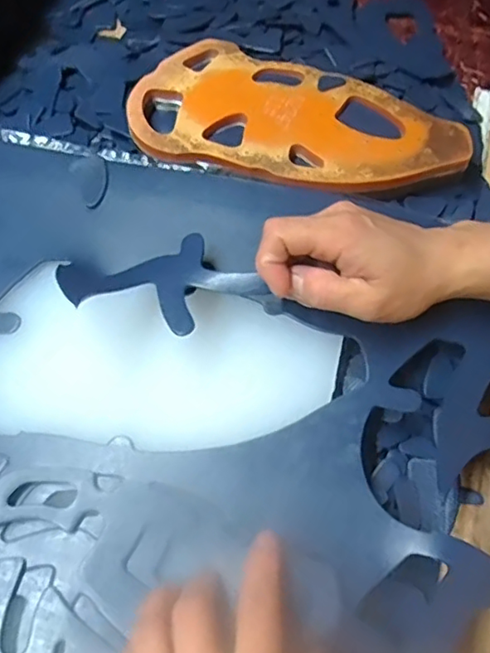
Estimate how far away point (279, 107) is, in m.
0.40
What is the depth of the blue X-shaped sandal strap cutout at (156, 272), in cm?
33.8
